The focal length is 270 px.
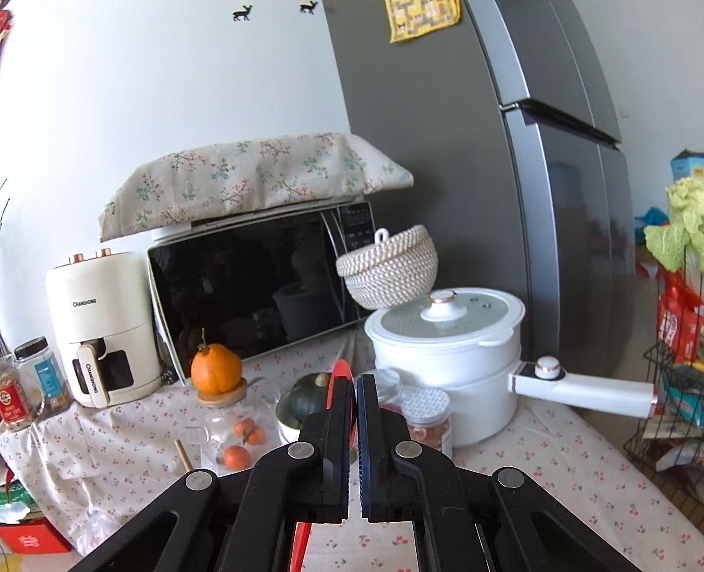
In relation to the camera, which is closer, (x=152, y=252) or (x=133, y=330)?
(x=152, y=252)

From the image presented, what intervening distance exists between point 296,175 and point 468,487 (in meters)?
0.579

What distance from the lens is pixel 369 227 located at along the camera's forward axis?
2.177 feet

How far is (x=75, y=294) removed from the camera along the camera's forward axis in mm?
439

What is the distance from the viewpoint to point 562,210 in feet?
1.691

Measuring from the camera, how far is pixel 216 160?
486 mm

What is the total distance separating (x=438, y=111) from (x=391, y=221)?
1.062 ft

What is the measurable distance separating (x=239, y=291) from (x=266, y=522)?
54.2cm

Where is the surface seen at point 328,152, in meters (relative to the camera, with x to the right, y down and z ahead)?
(-0.048, -0.276, 0.584)

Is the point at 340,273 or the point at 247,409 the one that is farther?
the point at 340,273

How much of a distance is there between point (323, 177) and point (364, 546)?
1.916ft

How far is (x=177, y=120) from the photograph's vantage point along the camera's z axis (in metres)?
0.705

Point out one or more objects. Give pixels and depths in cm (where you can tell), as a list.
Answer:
- red spoon (341, 367)
- microwave (259, 290): 57.9 cm

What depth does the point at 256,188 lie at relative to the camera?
0.526m

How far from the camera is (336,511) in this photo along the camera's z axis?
0.062 meters

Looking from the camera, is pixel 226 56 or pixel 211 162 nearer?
pixel 211 162

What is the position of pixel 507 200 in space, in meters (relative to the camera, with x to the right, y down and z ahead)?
(0.302, -0.188, 0.573)

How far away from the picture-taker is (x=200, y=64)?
2.292 feet
